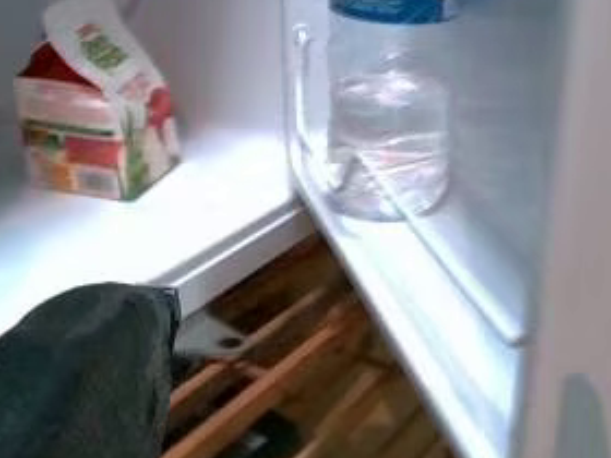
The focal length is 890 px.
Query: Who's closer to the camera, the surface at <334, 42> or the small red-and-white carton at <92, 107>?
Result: the surface at <334, 42>
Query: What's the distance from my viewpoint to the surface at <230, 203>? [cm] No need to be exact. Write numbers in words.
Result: fifty-five centimetres
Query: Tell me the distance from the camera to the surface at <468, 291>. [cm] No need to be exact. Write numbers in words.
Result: thirty-seven centimetres
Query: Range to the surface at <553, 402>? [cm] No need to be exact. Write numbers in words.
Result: twenty-five centimetres
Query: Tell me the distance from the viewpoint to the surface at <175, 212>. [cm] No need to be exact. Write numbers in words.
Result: fifty-four centimetres
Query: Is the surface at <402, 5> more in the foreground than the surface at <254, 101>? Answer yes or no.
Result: yes
